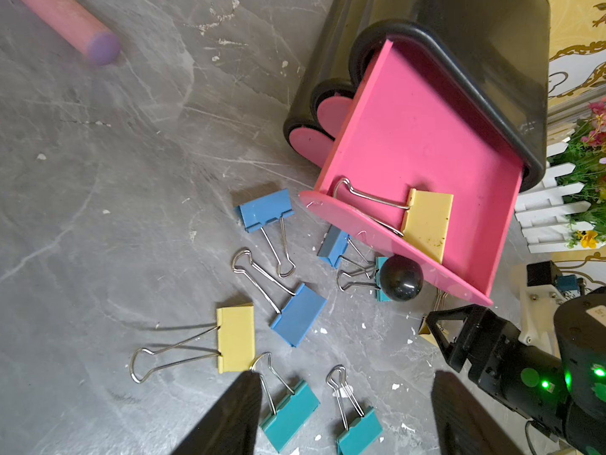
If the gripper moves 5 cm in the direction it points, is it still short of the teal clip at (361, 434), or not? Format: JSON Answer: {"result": true}
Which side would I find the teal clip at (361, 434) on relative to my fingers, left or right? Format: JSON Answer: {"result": "right"}
